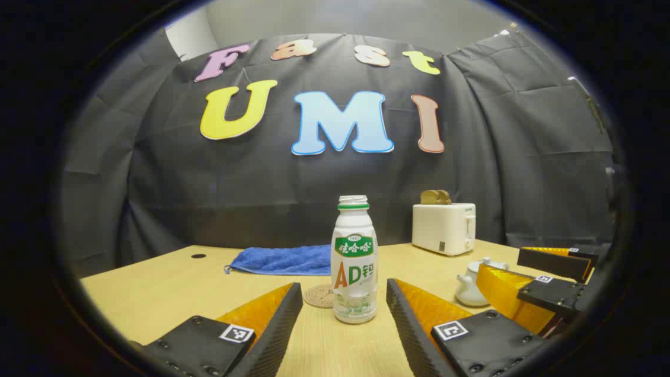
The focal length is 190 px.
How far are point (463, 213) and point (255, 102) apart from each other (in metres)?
0.868

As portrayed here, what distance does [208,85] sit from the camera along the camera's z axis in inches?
25.64

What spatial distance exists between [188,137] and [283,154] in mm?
492

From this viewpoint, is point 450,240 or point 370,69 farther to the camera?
point 370,69

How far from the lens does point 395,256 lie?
0.548m

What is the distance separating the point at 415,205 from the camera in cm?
66.0

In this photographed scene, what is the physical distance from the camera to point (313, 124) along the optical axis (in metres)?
0.671

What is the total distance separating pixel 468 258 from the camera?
420 millimetres

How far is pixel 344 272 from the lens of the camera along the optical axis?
8.45 inches

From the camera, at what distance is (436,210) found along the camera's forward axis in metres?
0.541

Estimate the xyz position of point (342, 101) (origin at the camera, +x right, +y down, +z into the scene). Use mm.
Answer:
(26, -399, 695)

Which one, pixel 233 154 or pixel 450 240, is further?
pixel 233 154

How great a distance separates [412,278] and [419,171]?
0.501 meters

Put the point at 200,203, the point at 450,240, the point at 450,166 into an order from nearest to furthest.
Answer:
the point at 450,240 < the point at 200,203 < the point at 450,166

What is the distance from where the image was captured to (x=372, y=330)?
19.2cm

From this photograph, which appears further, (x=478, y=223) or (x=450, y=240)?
(x=478, y=223)

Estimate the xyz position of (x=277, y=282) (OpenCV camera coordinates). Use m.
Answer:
(-0.133, 0.239, 0.373)

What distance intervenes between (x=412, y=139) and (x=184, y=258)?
3.310 feet

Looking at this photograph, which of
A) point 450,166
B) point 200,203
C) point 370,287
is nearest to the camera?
point 370,287

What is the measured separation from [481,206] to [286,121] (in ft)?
3.168

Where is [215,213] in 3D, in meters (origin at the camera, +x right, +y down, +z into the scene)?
(-0.474, 0.103, 0.646)

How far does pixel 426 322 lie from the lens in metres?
0.068

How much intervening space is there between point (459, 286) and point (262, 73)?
1.045 metres
